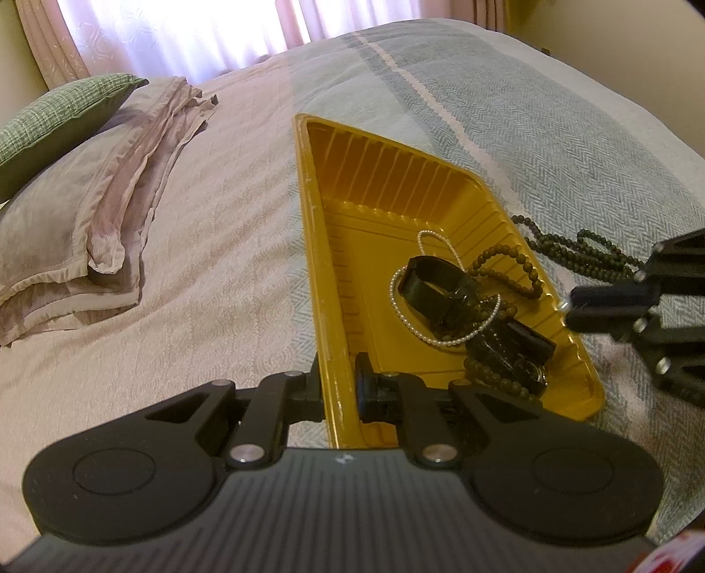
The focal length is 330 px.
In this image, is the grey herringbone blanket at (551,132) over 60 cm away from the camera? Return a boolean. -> False
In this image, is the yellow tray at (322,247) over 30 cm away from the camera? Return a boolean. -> False
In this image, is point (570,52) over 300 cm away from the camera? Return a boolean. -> False
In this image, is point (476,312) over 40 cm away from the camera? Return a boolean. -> False
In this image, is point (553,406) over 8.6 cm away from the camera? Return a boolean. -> True
